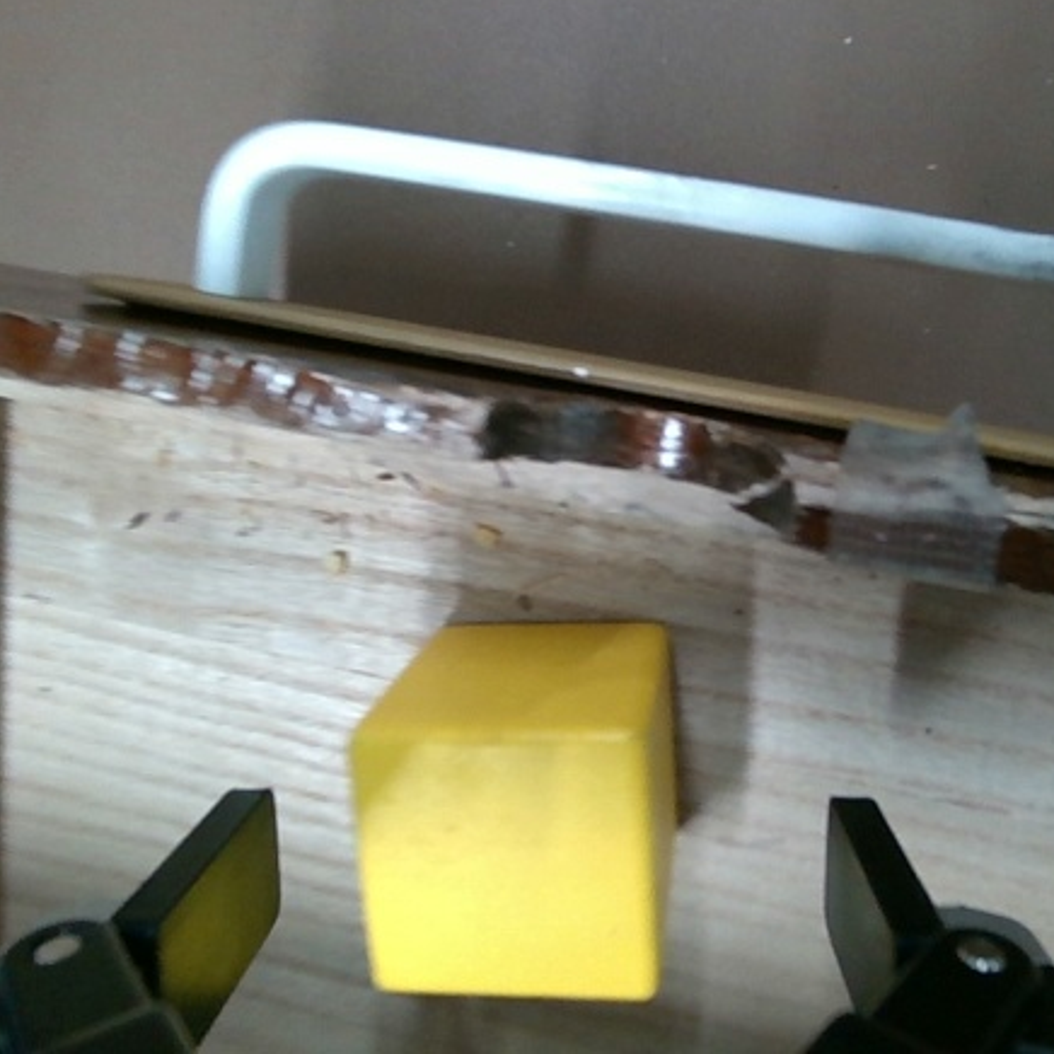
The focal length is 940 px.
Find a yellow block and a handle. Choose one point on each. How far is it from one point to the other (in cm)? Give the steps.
Yellow block: at (511, 762), depth ≈ 14.7 cm
Handle: at (255, 184), depth ≈ 15.3 cm
Offset in the image plane ≈ 10.3 cm
Depth offset = 15.3 - 14.7 = 0.6 cm
Total distance = √(offset in the image plane² + depth offset²) = √(10.3² + 0.6²) = 10.3 cm
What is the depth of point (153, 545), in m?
0.204
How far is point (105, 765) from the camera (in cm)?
21.8
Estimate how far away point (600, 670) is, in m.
0.169
